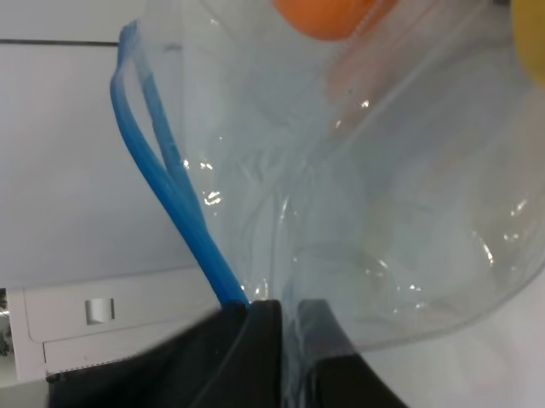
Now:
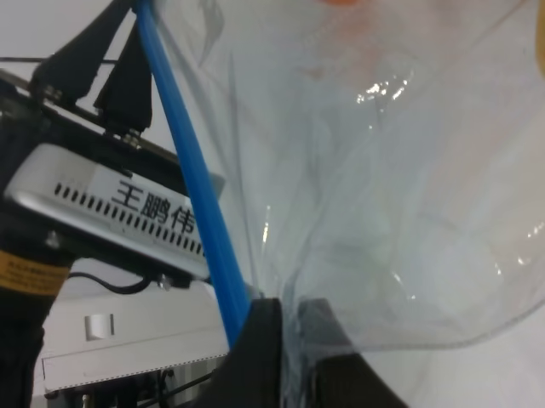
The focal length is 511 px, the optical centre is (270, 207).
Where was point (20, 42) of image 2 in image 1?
[19, 23]
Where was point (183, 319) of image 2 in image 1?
[184, 303]
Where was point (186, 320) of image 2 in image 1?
[187, 304]
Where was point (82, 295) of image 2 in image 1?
[82, 279]
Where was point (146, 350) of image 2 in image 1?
[146, 334]
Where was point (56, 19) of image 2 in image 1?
[55, 0]
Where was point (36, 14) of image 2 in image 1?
out of view
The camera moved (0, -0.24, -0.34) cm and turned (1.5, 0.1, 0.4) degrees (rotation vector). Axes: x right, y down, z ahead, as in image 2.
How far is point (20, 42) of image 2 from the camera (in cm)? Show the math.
Same point in image 1: (19, 23)
Lens distortion: small
With the camera's turn undone = (19, 23) rotated by (-1.5, -0.1, -0.4) degrees = (19, 40)
Parallax in y = 40 - 42 = -2 px, too small to triangulate
Estimated depth ≈ 62.5 cm
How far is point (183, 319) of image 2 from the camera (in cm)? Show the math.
Same point in image 1: (184, 303)
Lens distortion: small
With the camera's turn undone = (184, 303) rotated by (-1.5, -0.1, -0.4) degrees = (183, 318)
Parallax in y = 318 - 319 = -1 px, too small to triangulate
Estimated depth ≈ 118.0 cm
